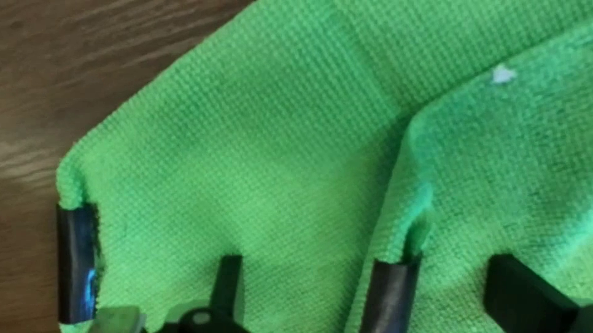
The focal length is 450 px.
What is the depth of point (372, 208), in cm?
15.4
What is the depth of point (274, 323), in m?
0.177
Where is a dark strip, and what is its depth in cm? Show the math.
Location: (77, 227)
Endpoints: (58, 265), (94, 264)
Size in pixels = sqrt((94 - 58)^2 + (265 - 264)^2) = 36 px
Physical size ≈ 1.2 cm
Distance = focal length * physical size / size in pixels = 450 * 1.2 / 36 = 15.0 cm
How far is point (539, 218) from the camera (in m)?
0.145
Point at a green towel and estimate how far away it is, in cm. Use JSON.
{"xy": [371, 129], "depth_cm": 14.2}
